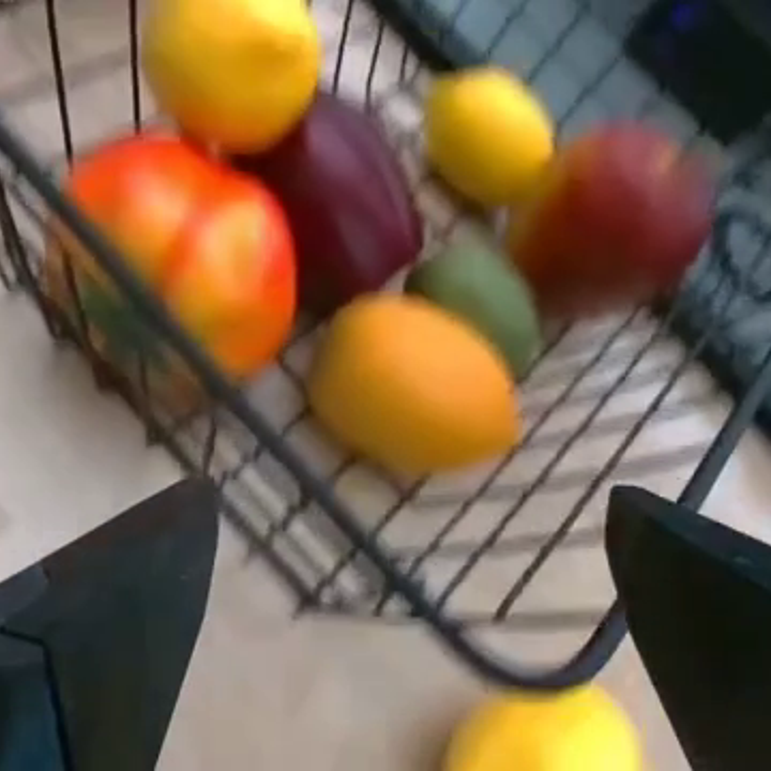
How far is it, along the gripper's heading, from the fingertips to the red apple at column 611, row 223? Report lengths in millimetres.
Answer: I'd say 184 mm.
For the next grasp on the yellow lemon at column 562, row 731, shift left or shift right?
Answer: That's right.
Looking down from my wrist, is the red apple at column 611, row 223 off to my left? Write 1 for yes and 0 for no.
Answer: 0
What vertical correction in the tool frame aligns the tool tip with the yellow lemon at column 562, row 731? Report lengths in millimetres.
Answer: It's 111 mm down.
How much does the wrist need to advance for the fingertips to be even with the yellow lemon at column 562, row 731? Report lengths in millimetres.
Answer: Roughly 61 mm ahead of the tips.
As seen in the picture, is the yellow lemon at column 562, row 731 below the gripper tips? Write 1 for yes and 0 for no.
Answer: 1.
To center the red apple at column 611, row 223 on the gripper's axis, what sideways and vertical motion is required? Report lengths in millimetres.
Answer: It's 90 mm right and 22 mm up.
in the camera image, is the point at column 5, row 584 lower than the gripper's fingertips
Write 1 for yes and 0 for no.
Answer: 1.
